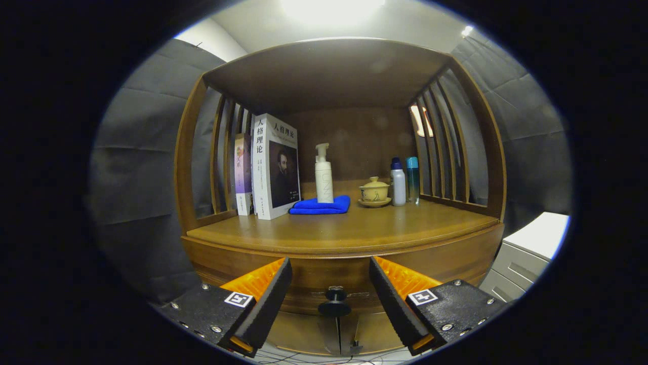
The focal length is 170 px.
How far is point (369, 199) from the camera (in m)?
0.40
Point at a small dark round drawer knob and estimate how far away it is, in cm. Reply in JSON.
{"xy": [334, 302], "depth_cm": 13.8}
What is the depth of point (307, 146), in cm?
53.6
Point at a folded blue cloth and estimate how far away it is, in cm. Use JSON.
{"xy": [320, 206], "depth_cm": 38.0}
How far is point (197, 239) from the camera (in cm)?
20.1
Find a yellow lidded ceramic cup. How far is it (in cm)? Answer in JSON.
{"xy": [374, 191], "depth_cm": 39.3}
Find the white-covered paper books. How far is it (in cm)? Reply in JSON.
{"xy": [275, 167], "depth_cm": 36.2}
